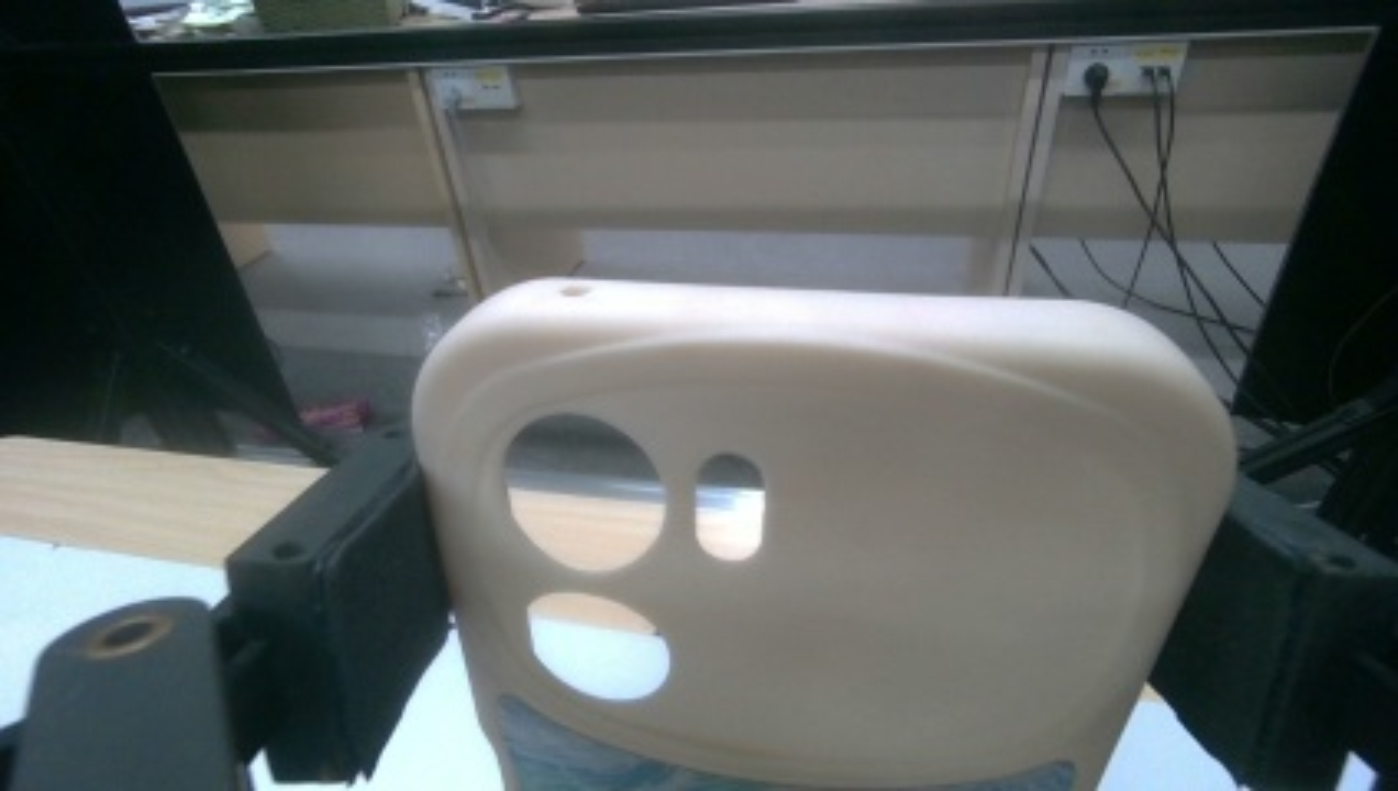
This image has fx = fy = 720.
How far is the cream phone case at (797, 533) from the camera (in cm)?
7.5
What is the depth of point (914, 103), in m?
1.314
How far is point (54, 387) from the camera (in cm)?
123.3
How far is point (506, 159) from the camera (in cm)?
154.6
